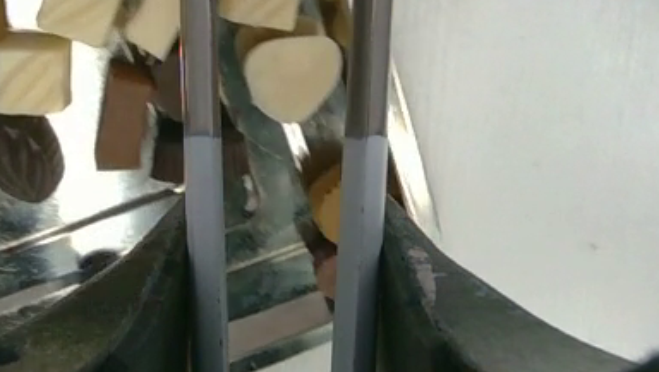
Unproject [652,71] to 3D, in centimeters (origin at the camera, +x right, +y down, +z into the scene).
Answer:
(13.2, -4.8, 30.5)

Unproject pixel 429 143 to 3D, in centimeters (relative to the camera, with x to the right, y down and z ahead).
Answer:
(4.0, -1.8, 29.9)

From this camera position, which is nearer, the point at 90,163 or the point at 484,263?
the point at 90,163

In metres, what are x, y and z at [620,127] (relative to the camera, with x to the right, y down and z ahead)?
(0.121, -0.025, 0.314)

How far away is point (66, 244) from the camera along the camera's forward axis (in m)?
0.286

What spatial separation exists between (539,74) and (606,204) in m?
0.073

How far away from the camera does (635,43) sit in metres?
0.298

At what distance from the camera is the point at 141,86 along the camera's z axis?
9.55 inches

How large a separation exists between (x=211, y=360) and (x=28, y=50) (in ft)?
0.517

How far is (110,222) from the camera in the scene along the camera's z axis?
0.937 feet

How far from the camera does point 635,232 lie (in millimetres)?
340

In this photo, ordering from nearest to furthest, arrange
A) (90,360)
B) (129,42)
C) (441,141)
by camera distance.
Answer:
1. (90,360)
2. (129,42)
3. (441,141)

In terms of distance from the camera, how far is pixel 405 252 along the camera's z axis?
10.8 centimetres

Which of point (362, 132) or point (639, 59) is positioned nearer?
point (362, 132)

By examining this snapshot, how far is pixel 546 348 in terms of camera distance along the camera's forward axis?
75mm

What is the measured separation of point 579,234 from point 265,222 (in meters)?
0.140

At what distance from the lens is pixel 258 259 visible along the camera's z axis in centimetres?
30.5

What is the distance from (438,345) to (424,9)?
0.700 ft

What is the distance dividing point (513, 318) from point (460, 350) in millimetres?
15

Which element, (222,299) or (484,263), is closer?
(222,299)

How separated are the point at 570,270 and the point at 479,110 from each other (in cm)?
9.4

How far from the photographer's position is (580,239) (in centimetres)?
33.6

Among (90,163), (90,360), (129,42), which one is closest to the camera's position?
(90,360)
